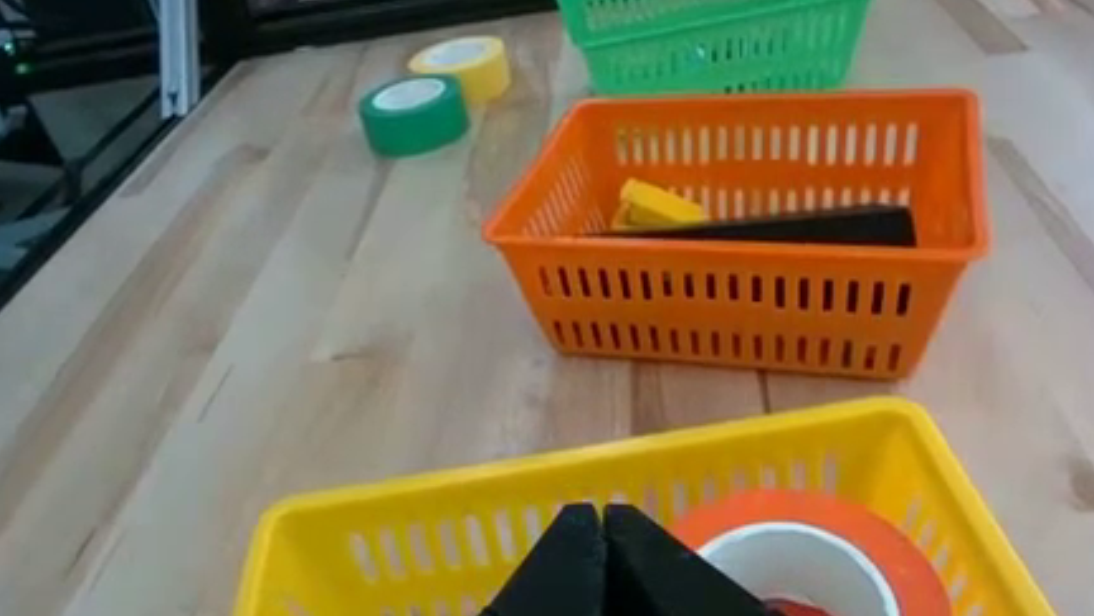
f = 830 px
For a two-finger grasp, how wide is the orange bin at (826, 310)?
Options: 8.2 cm | 14.9 cm
14.9 cm
dist the orange tape roll at (809, 551) to the yellow basket at (381, 561)?
Options: 9.7 cm | 2.2 cm | 4.6 cm
9.7 cm
